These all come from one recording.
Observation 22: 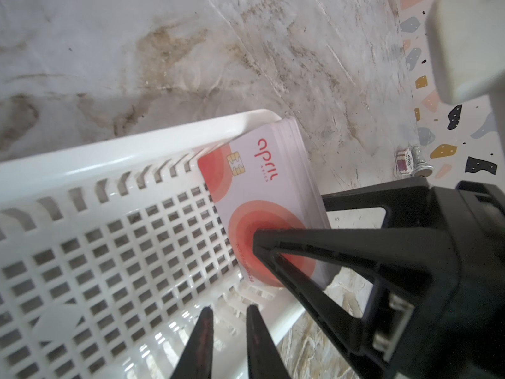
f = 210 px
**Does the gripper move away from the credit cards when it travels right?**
no

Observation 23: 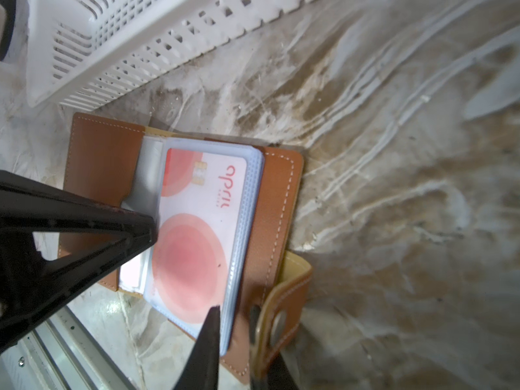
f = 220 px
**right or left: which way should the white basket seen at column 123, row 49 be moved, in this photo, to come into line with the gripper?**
right

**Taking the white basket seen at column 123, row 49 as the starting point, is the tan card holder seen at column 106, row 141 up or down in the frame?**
down

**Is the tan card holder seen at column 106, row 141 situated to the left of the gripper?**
yes

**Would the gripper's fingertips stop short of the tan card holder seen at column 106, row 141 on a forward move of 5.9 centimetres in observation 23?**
yes

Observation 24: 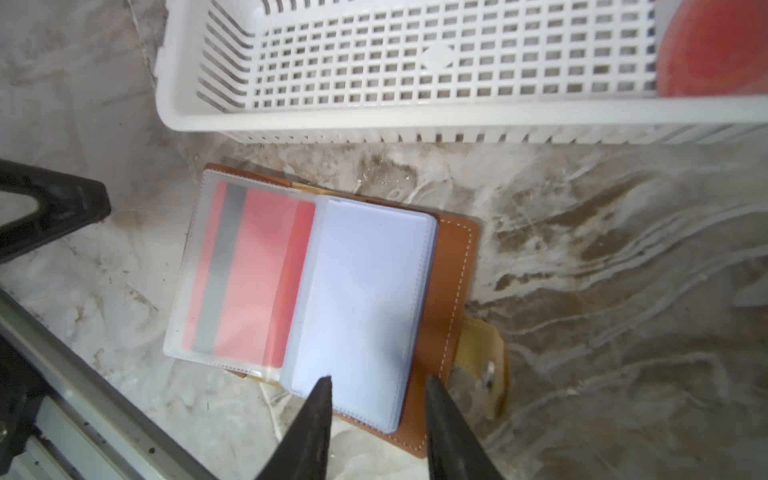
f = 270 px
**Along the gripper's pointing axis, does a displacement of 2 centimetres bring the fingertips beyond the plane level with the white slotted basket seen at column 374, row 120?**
no

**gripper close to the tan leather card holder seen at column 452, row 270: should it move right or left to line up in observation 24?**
right

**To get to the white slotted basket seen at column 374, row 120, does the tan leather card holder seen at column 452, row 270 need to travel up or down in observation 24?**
up

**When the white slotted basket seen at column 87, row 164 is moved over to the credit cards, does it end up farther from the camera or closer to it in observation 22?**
farther

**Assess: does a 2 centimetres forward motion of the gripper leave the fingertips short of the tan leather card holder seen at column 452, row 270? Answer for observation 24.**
yes

